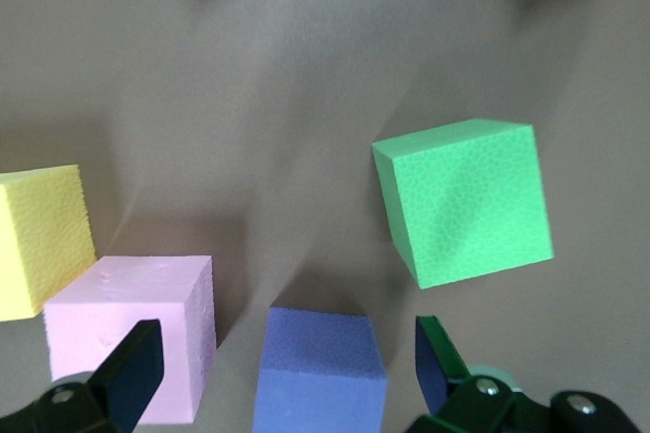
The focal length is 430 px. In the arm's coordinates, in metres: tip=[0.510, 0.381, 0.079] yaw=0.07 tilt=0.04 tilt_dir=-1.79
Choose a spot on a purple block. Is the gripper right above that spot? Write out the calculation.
Purple block: at (320, 372)
Where the gripper would land: (298, 249)
Offset right in the image ≈ 0.011 m
Offset up in the image ≈ -0.039 m
Image right, in the arm's axes = (cos(yaw), sin(yaw)) = (cos(0.07), sin(0.07)) = (0.998, 0.070)
Image up, in the arm's axes = (-sin(yaw), cos(yaw)) = (-0.070, 0.998)
Move = offset right × image right + offset up × image up = 0.011 × (0.998, 0.070) + (-0.039) × (-0.070, 0.998) = (0.014, -0.038) m
New position = tip + move = (0.510, 0.381) + (0.014, -0.038) = (0.524, 0.343) m
Distance to move = √(0.014² + (-0.038)²) = 0.040 m
Lined up (within 0.02 m)? 0.040 ≥ 0.02, so no
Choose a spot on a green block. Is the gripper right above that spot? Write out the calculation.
Green block: at (466, 201)
Where the gripper would land: (298, 249)
Offset right in the image ≈ 0.075 m
Offset up in the image ≈ 0.041 m
Image right, in the arm's axes = (cos(yaw), sin(yaw)) = (cos(0.07), sin(0.07)) = (0.998, 0.070)
Image up, in the arm's axes = (-sin(yaw), cos(yaw)) = (-0.070, 0.998)
Move = offset right × image right + offset up × image up = 0.075 × (0.998, 0.070) + 0.041 × (-0.070, 0.998) = (0.072, 0.046) m
New position = tip + move = (0.510, 0.381) + (0.072, 0.046) = (0.582, 0.427) m
Distance to move = √(0.072² + 0.046²) = 0.085 m
Lined up (within 0.02 m)? 0.085 ≥ 0.02, so no
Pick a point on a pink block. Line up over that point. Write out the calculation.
Pink block: at (95, 328)
Where the gripper would land: (298, 249)
Offset right in the image ≈ -0.087 m
Offset up in the image ≈ -0.013 m
Image right, in the arm's axes = (cos(yaw), sin(yaw)) = (cos(0.07), sin(0.07)) = (0.998, 0.070)
Image up, in the arm's axes = (-sin(yaw), cos(yaw)) = (-0.070, 0.998)
Move = offset right × image right + offset up × image up = -0.087 × (0.998, 0.070) + (-0.013) × (-0.070, 0.998) = (-0.086, -0.019) m
New position = tip + move = (0.510, 0.381) + (-0.086, -0.019) = (0.424, 0.362) m
Distance to move = √((-0.086)² + (-0.019)²) = 0.088 m
Lined up already (within 0.02 m)? 0.088 ≥ 0.02, so no
